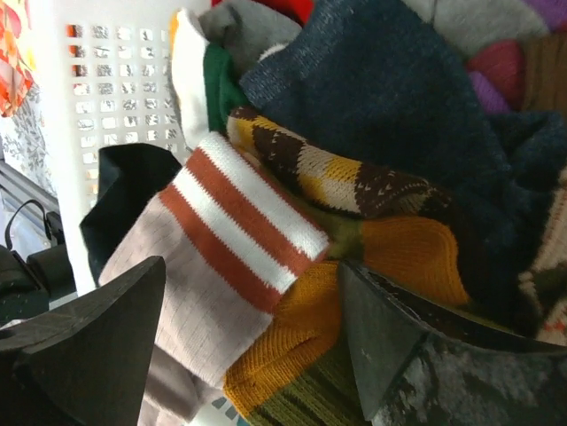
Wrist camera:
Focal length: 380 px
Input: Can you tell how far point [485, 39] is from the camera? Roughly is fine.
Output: 0.14 m
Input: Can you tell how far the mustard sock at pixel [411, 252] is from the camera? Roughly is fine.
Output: 0.13 m
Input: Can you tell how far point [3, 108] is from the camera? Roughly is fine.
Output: 0.49 m
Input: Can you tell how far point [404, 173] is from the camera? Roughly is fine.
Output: 0.13 m
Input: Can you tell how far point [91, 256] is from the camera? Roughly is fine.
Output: 0.20 m
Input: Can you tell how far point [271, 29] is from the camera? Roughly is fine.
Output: 0.18 m
